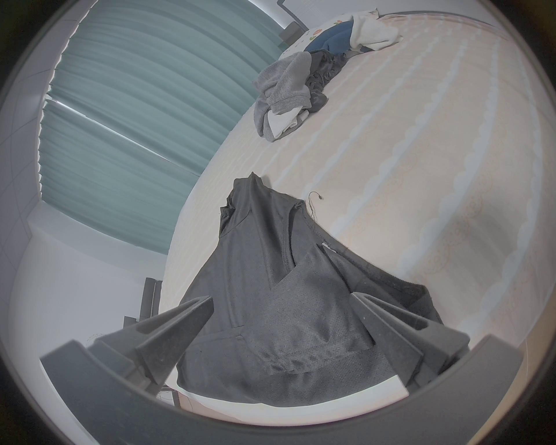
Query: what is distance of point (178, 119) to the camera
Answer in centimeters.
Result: Looks like 107.5 cm.
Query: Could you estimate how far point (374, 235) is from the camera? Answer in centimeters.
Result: Somewhere near 12.8 cm.
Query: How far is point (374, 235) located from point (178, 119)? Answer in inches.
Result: approx 67.1 in
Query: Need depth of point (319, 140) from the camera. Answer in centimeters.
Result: I'd say 23.5 cm.
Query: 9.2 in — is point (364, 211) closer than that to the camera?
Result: Yes
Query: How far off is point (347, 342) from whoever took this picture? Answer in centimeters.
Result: About 10.3 cm from the camera.
